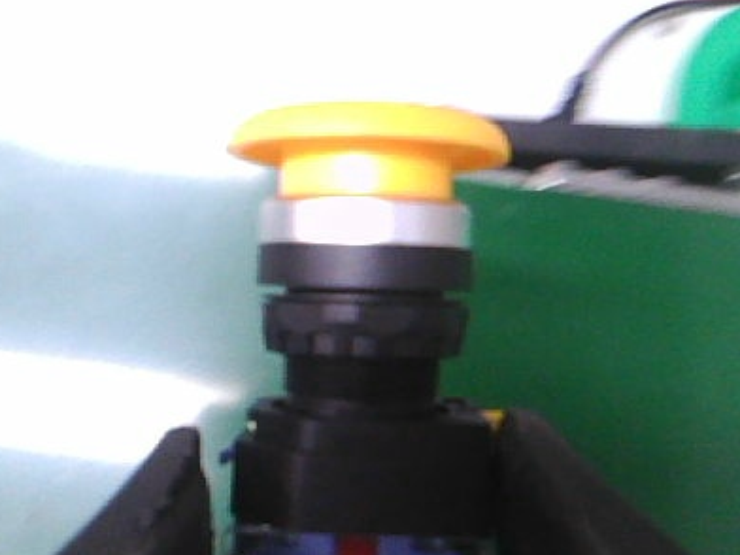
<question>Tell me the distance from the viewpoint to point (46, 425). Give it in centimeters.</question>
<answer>About 22.5 centimeters.</answer>
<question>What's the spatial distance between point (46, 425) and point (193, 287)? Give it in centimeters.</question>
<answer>About 4.8 centimeters.</answer>
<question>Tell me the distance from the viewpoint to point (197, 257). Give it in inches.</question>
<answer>About 9.1 inches.</answer>
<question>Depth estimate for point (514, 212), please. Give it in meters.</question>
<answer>About 0.236 meters.</answer>
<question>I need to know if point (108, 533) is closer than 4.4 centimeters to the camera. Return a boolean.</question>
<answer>False</answer>
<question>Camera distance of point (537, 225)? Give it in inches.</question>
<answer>About 9.3 inches.</answer>
